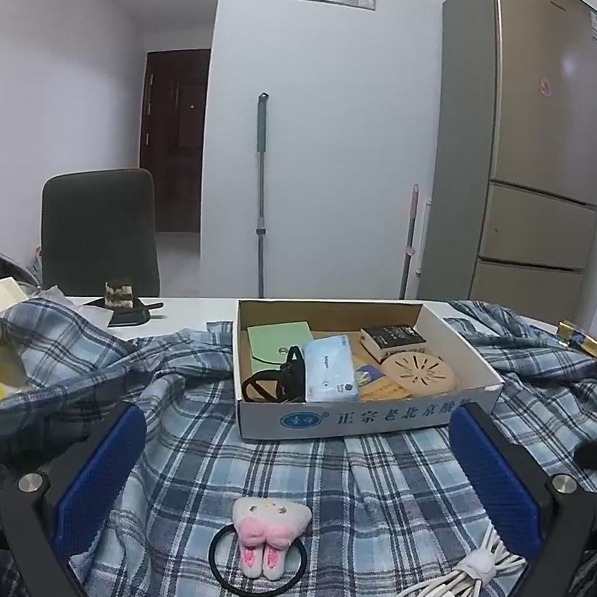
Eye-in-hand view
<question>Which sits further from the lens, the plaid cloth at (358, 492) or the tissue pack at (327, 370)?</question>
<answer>the tissue pack</answer>
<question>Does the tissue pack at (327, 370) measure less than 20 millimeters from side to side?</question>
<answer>no</answer>
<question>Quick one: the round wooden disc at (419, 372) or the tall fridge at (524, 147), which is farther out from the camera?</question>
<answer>the tall fridge</answer>
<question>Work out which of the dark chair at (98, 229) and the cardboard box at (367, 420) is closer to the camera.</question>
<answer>the cardboard box</answer>
